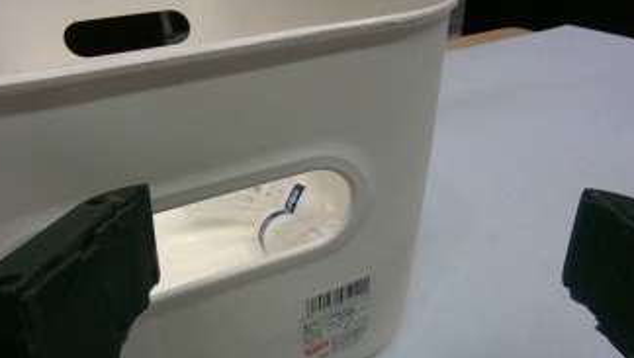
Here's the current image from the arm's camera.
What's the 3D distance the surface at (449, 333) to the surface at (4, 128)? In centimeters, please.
roughly 19.0 centimeters
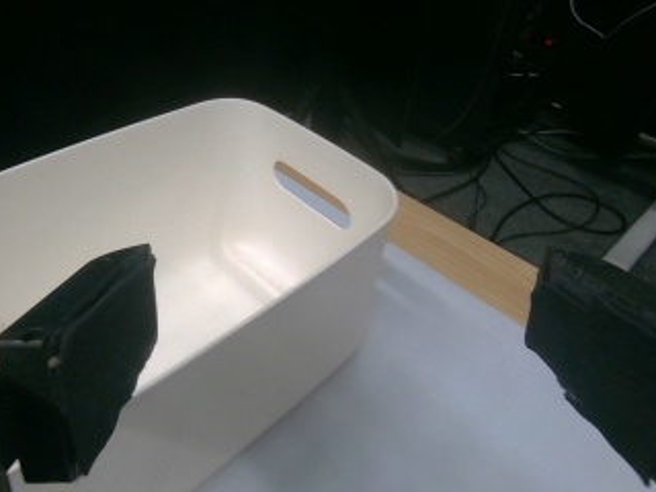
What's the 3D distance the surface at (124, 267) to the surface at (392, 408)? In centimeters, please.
roughly 28.1 centimeters
